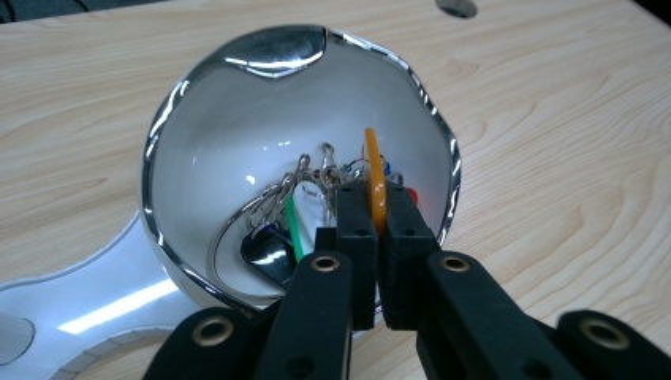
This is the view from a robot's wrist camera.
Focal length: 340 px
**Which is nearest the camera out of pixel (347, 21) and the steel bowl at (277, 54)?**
the steel bowl at (277, 54)

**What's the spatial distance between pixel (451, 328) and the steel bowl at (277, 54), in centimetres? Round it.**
11 cm

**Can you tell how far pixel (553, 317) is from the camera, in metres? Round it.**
0.21 m

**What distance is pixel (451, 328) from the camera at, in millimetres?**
61 mm

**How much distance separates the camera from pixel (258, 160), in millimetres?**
194 mm

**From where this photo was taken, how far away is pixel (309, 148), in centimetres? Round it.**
20 cm

